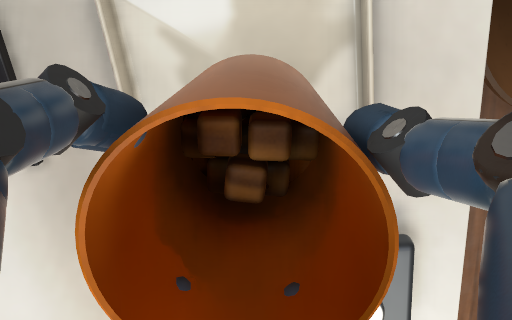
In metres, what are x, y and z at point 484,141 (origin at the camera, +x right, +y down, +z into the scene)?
(0.049, -0.004, 0.087)

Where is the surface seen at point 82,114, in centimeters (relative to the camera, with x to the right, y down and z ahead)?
(-4.9, -1.3, 11.5)

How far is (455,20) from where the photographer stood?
351mm

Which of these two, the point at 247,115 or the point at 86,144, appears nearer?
the point at 86,144

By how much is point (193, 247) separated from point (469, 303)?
1.485 m

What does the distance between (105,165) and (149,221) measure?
0.224 ft

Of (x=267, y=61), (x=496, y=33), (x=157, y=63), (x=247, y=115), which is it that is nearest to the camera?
(x=267, y=61)

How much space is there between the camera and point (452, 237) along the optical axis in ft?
1.427

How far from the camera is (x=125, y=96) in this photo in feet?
0.459

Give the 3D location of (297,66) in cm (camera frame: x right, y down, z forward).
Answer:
(3.7, -8.4, 36.5)

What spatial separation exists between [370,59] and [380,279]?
24.6cm

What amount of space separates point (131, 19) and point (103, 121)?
260mm

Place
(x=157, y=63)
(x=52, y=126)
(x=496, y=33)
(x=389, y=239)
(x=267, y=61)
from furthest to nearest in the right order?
(x=496, y=33) > (x=157, y=63) > (x=267, y=61) > (x=389, y=239) > (x=52, y=126)

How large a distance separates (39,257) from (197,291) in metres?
0.368

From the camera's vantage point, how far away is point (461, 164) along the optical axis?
0.092 metres

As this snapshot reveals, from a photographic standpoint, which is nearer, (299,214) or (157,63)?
(299,214)

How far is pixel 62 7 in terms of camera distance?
0.357 metres

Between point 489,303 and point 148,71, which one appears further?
point 148,71

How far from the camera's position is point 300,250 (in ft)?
0.635

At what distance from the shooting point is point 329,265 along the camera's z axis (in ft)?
0.554

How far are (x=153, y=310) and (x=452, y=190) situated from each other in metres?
0.112

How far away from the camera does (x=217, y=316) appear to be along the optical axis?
0.165m

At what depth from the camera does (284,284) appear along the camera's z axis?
0.179m
